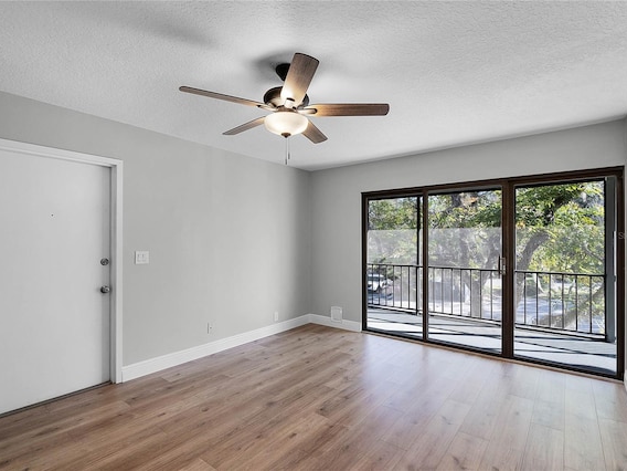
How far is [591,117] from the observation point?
10.3 feet

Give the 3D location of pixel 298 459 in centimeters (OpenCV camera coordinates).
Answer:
(-10, 141, 208)

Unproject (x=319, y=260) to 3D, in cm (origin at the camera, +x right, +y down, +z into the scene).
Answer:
(10, 41, 547)

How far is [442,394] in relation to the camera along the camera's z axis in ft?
9.80

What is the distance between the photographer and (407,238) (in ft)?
16.0

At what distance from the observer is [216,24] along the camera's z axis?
5.74 feet

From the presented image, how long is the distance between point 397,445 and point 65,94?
3.59 meters

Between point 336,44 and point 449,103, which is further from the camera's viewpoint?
point 449,103

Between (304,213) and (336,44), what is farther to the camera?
(304,213)

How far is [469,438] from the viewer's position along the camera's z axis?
232 cm

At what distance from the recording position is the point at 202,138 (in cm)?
371

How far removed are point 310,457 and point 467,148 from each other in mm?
3703

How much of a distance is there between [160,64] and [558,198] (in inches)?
161

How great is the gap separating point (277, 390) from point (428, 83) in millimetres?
2857

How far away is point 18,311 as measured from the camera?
2588 mm

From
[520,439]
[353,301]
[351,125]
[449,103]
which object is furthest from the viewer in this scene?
[353,301]

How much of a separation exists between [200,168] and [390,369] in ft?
10.2

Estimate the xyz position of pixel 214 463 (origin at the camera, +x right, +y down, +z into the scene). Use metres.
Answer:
(-0.61, 1.41, 2.03)

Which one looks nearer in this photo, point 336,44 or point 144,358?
point 336,44

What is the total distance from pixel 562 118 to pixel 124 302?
4544mm

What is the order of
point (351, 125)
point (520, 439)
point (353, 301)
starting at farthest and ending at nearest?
point (353, 301), point (351, 125), point (520, 439)

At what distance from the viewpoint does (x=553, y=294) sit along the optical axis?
3.97 meters

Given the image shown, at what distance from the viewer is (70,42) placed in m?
1.89
